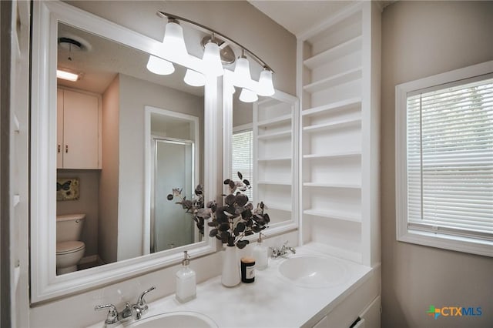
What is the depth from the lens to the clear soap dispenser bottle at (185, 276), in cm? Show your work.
Edges: (186, 250), (185, 302)
Real size parallel to the image plane ≈ 24.5 cm
Size in pixels = √((186 − 185)² + (302 − 250)²) = 52 px
Focal length ≈ 220 px
Depth = focal length × real size ÷ size in pixels = 220 × 24.5 ÷ 52 = 103.7 cm
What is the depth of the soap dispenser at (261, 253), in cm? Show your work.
Edges: (260, 232), (261, 270)
Real size parallel to the image plane ≈ 24.9 cm
Size in pixels = √((261 − 260)² + (270 − 232)²) = 38 px
Depth = focal length × real size ÷ size in pixels = 220 × 24.9 ÷ 38 = 144.2 cm
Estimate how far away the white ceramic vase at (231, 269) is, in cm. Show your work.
Edges: (231, 246), (231, 287)
Real size parallel to the image plane ≈ 22.4 cm
Size in pixels = 287 − 246 = 41 px
Depth = focal length × real size ÷ size in pixels = 220 × 22.4 ÷ 41 = 120.2 cm
